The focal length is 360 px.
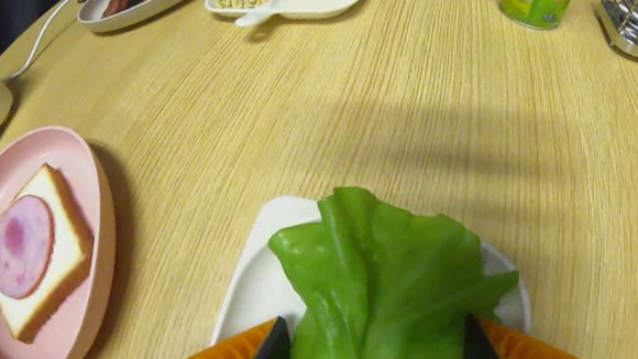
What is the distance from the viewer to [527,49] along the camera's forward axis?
0.772 ft

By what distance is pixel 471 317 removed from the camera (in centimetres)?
12.8

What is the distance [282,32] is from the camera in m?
0.281

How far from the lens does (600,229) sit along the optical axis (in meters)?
0.155

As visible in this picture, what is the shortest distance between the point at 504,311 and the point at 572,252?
59mm

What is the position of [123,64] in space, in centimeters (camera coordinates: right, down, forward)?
(-19.8, -12.7, 30.4)

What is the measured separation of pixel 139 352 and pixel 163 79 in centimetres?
23.4

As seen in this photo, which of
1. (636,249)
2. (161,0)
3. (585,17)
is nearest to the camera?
(636,249)

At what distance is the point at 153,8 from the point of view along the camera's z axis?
321mm

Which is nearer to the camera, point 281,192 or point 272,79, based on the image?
point 281,192

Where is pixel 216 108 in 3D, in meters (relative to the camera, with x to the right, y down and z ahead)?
(-0.074, -0.057, 0.245)

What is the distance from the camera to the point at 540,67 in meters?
0.223

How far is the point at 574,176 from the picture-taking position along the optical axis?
175 mm

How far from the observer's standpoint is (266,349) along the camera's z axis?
12.0 cm

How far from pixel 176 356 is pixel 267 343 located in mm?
73

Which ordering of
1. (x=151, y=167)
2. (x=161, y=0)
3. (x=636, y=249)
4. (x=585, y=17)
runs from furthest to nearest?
(x=161, y=0) → (x=585, y=17) → (x=151, y=167) → (x=636, y=249)

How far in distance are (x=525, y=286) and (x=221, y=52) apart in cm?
28.9

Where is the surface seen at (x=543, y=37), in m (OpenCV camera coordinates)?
(0.186, -0.141, 0.241)

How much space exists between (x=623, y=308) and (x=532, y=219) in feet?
0.268

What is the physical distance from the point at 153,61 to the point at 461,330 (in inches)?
13.13

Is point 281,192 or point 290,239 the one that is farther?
point 281,192

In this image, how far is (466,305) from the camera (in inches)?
5.15

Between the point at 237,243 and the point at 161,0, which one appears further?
the point at 161,0
